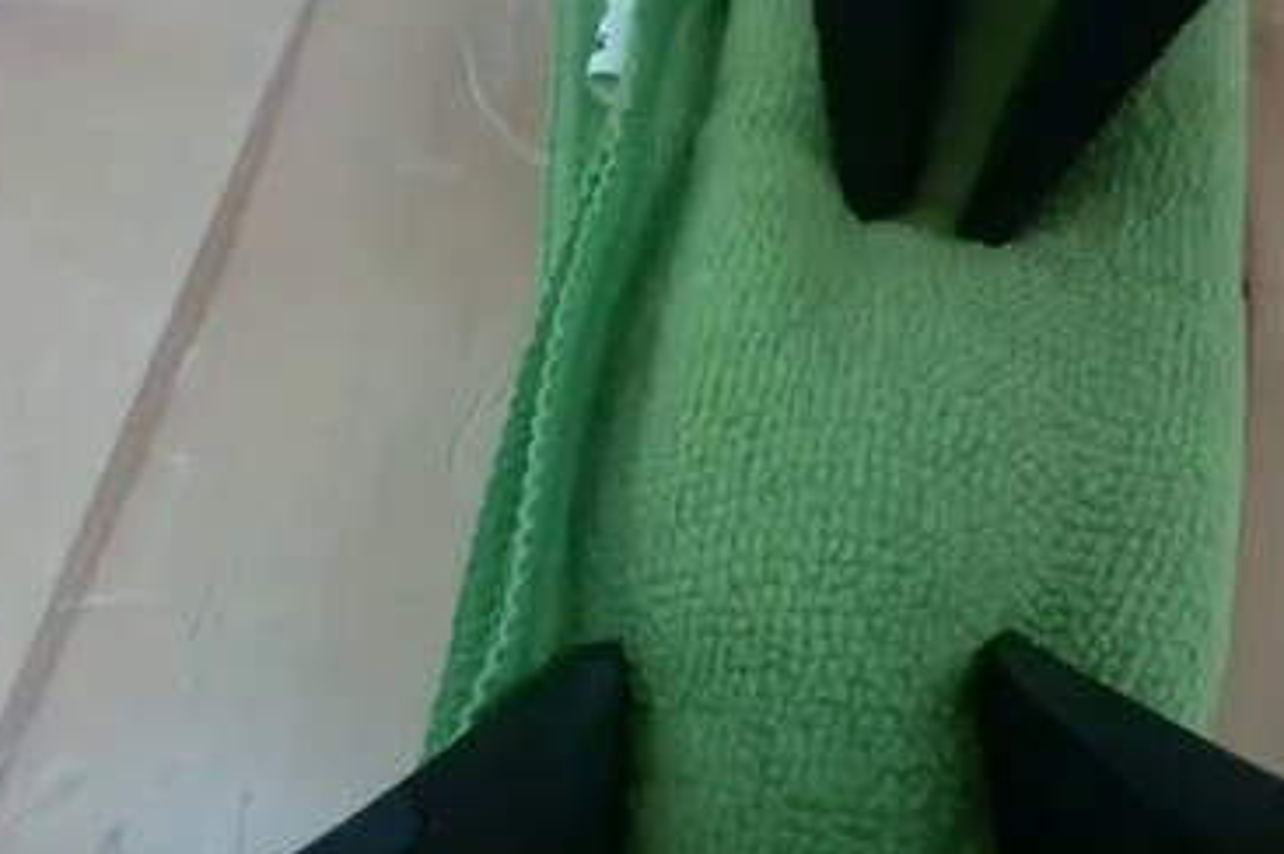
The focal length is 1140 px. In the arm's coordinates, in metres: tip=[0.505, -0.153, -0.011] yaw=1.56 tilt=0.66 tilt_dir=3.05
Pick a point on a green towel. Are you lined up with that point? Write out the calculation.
Green towel: at (904, 453)
Spot straight below the gripper: (789, 696)
Offset right in the image ~ 0.010 m
Offset up in the image ~ 0.020 m
Image right, in the arm's axes = (cos(yaw), sin(yaw)) = (cos(1.56), sin(1.56)) = (0.011, 1.000)
Image up, in the arm's axes = (-sin(yaw), cos(yaw)) = (-1.000, 0.011)
Move = offset right * image right + offset up * image up = 0.010 * (0.011, 1.000) + 0.020 * (-1.000, 0.011) = (-0.020, 0.010) m
Goal = tip + move = (0.505, -0.153) + (-0.020, 0.010) = (0.485, -0.143) m
Length of the move = sqrt((-0.020)**2 + 0.010**2) = 0.022 m
Lined up (within 0.02 m)? 0.022 >= 0.02, so no
